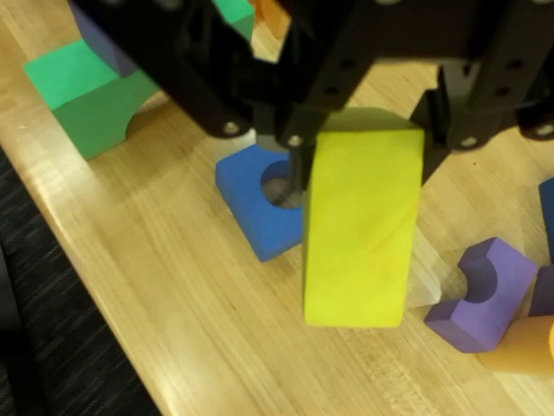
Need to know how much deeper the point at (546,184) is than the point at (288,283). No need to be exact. 4 cm
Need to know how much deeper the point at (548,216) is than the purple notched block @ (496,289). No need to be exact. 5 cm
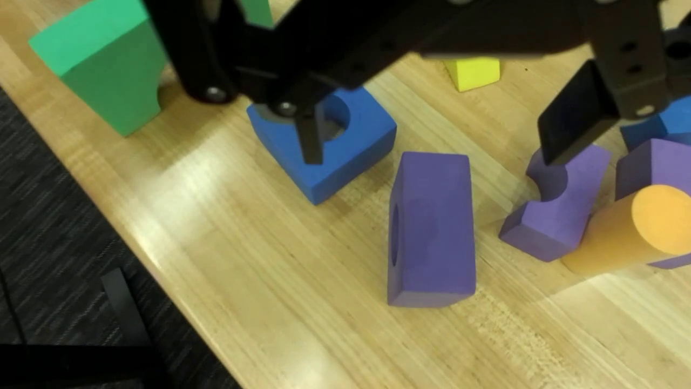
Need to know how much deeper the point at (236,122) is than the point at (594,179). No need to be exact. 4 cm
